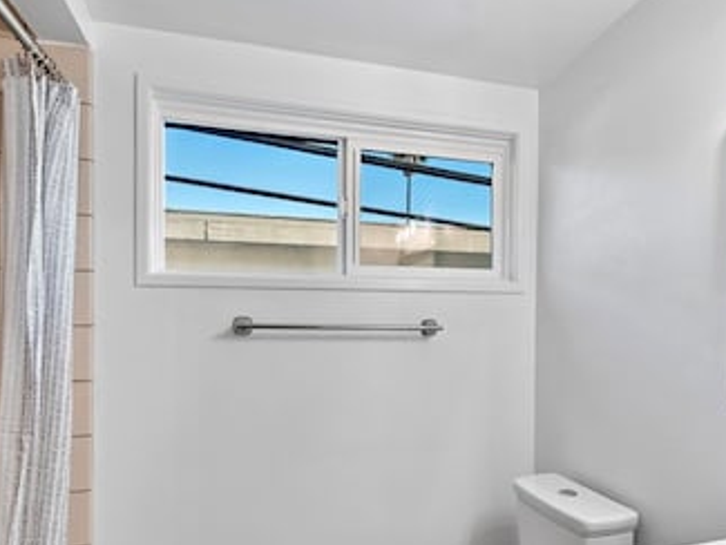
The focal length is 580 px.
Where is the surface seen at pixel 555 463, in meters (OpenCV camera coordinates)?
(0.67, 0.66, 1.87)

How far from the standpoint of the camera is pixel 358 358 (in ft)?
6.21

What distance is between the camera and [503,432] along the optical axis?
1998 mm

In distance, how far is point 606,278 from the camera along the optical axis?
166cm

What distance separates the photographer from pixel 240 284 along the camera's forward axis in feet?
5.98

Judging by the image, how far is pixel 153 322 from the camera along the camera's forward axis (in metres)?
1.77

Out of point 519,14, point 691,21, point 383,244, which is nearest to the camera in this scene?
point 691,21

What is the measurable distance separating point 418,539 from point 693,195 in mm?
1392

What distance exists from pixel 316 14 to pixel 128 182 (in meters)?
0.72

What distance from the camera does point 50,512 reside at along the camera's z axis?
1.45m

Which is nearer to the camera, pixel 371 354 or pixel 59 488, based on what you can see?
pixel 59 488

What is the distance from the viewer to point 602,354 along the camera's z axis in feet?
5.42

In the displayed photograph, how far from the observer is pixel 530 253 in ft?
6.78

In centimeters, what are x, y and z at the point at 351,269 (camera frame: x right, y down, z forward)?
(-2, 0, 196)

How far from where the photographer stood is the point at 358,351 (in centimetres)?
189

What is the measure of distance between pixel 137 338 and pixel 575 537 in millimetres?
1358

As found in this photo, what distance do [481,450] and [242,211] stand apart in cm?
116

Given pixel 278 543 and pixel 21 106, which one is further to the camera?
pixel 278 543

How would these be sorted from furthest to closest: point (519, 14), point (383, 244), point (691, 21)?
point (383, 244), point (519, 14), point (691, 21)

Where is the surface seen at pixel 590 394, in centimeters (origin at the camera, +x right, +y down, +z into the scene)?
(72, 38, 170)

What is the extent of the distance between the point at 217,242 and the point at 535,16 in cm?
118

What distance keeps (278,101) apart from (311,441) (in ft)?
3.54
